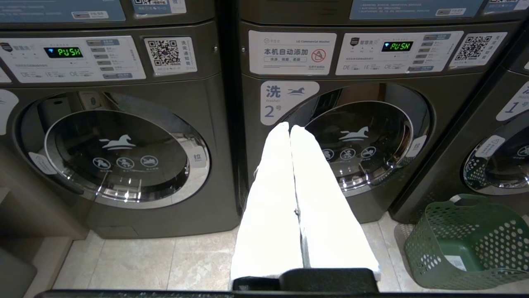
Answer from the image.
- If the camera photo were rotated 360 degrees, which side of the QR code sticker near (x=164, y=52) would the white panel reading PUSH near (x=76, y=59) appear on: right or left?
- left
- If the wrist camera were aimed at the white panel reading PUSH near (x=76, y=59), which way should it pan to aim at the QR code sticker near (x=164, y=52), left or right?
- right
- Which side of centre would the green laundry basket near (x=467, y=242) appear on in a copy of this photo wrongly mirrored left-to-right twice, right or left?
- right
